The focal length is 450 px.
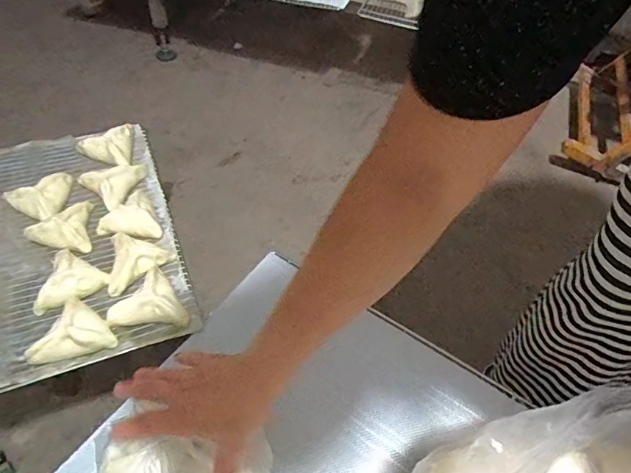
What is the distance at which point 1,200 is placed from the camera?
0.799m

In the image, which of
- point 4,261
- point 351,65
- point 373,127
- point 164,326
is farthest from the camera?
point 351,65

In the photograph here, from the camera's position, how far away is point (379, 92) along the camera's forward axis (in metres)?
1.598

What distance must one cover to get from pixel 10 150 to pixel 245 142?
0.654m

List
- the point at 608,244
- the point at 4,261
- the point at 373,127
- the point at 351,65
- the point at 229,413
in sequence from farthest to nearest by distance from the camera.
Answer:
the point at 351,65
the point at 373,127
the point at 4,261
the point at 608,244
the point at 229,413

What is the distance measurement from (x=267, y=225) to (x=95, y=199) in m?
0.484

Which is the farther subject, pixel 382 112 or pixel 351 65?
pixel 351 65

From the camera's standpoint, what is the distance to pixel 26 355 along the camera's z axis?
0.576m

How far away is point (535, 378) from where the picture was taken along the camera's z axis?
64.8 centimetres

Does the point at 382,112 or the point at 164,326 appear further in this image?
the point at 382,112

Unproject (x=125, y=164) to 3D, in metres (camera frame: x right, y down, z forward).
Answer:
(-0.349, -0.132, 0.817)

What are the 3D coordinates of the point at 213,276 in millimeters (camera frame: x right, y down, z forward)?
(-248, 98, 1086)

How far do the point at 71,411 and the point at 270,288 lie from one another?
0.521 m

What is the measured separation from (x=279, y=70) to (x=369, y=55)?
0.369m

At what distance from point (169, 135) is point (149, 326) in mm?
1030

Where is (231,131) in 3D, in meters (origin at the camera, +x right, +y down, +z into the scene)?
(-0.270, -0.338, 1.427)

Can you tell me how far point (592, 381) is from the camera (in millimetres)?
565

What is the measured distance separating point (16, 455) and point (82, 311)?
1.363 ft

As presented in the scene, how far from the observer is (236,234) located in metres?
1.180

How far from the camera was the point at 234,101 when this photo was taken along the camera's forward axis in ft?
5.094

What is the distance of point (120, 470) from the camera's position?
418 mm

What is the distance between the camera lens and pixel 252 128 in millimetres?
1429

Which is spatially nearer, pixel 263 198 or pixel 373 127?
pixel 263 198
